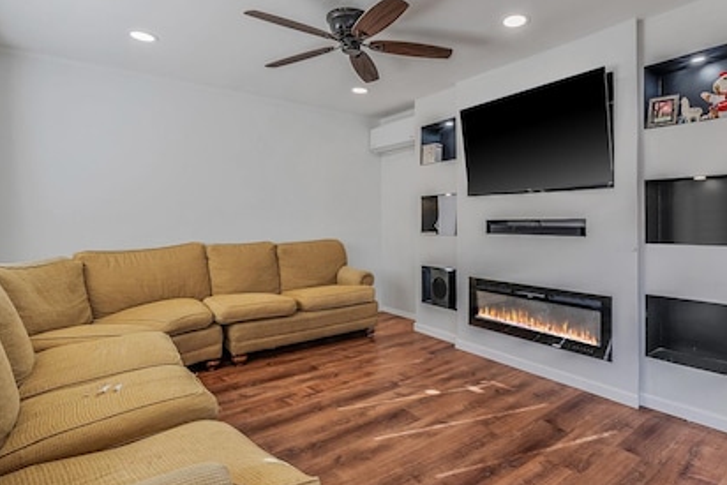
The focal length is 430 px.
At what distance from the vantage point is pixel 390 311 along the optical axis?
216 inches

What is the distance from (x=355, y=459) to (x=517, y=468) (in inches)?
31.2

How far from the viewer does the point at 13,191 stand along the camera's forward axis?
3898 millimetres

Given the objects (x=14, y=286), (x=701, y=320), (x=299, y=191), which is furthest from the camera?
(x=299, y=191)

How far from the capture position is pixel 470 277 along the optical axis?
147 inches

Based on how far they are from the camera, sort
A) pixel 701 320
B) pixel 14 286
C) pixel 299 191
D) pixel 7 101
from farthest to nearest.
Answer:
pixel 299 191 > pixel 7 101 > pixel 14 286 > pixel 701 320

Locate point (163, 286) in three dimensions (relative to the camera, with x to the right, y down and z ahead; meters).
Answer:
(-1.67, 0.36, 4.09)

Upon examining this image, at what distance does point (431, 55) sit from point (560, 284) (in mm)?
1850

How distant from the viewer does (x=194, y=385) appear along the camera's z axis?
2.03 metres

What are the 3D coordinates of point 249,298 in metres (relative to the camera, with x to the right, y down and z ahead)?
(-0.93, 0.47, 3.97)

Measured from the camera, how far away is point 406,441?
2341mm

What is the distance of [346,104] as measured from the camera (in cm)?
498

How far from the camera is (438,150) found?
4217mm

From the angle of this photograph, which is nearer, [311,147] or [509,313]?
[509,313]

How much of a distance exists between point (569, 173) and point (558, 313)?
102cm

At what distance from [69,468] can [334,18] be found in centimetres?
237

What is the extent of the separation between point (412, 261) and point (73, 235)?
321cm

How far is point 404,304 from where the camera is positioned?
527 centimetres

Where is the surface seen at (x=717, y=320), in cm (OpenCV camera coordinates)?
(217, 48, 232)

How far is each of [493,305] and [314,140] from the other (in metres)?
2.90

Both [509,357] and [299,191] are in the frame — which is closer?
[509,357]

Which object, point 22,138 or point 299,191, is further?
point 299,191

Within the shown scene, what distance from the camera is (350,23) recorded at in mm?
2576
